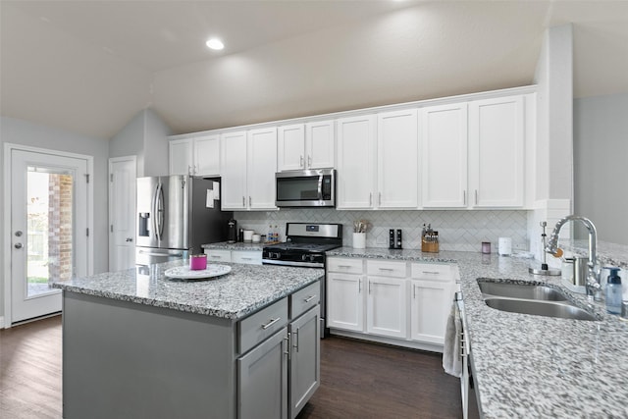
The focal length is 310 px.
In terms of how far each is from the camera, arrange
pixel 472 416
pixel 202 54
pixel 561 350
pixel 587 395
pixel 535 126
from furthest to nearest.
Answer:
pixel 202 54 > pixel 535 126 > pixel 472 416 > pixel 561 350 > pixel 587 395

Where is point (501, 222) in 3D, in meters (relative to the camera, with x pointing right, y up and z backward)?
(1.99, -0.13, -3.27)

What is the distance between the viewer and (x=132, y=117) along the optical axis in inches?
177

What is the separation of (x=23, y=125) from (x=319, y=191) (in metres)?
3.74

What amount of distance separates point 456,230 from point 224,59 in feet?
10.6

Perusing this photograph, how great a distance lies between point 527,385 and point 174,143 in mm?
4995

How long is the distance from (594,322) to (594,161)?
103 inches

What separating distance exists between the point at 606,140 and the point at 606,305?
8.38 feet

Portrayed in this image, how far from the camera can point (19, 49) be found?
3066 millimetres

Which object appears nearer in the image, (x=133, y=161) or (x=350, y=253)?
(x=350, y=253)

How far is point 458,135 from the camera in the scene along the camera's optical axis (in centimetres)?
312

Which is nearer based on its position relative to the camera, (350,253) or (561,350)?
(561,350)

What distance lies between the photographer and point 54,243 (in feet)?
13.5

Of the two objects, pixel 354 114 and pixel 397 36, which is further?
pixel 354 114

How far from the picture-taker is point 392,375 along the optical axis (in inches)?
102

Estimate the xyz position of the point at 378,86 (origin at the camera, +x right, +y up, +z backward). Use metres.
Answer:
(0.71, 1.36, -3.42)

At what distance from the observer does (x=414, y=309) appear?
3000 millimetres

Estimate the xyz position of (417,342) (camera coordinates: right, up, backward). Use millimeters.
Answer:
(1017, -1311, -3037)

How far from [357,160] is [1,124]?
4.18 meters

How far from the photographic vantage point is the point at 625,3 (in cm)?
211

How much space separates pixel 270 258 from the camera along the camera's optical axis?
3.58 m

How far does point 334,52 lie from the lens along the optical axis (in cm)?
310

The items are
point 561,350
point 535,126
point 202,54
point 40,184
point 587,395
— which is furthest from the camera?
point 40,184
